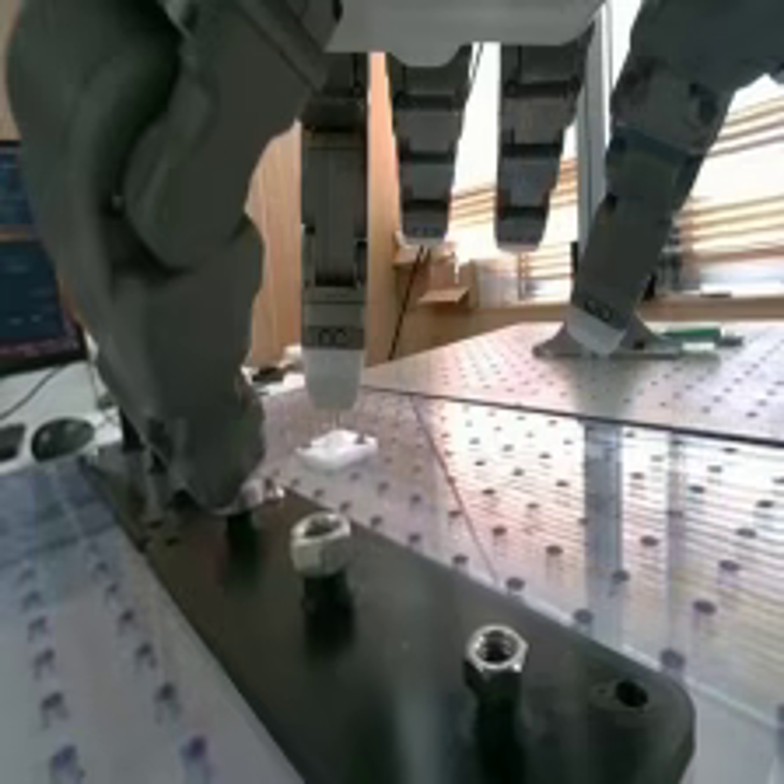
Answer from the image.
Query: On a mirror-reversed display of this view, which side of the mouse would the larger nut at 323,544 show up on, left or right?
a: left b: right
Result: a: left
Query: If the mouse and the larger nut at 323,544 traded places, would the larger nut at 323,544 then be on the left or right of the mouse in the photo?
a: left b: right
Result: a: left
